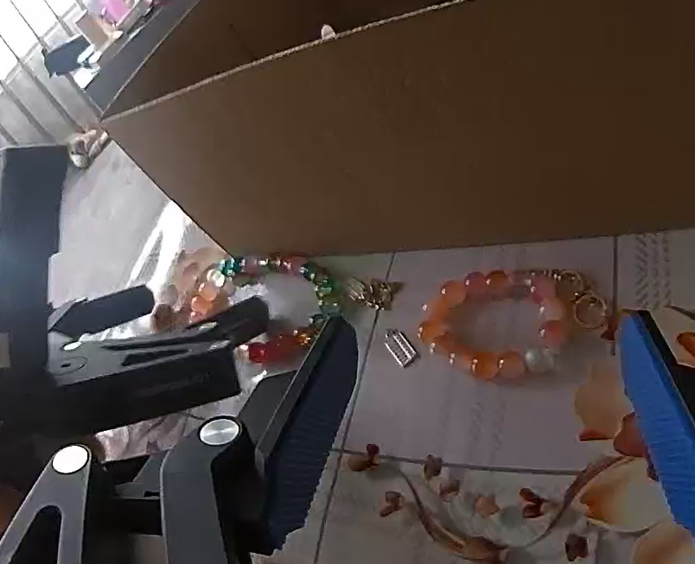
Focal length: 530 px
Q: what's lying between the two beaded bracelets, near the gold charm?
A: a small silver rectangular charm
Q: So how far away from us is the spot at (402, 348) in this picture?
A: 20 cm
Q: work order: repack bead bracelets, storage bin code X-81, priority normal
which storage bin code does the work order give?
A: the storage bin code is X-81.
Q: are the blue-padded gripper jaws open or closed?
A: open
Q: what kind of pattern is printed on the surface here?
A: floral
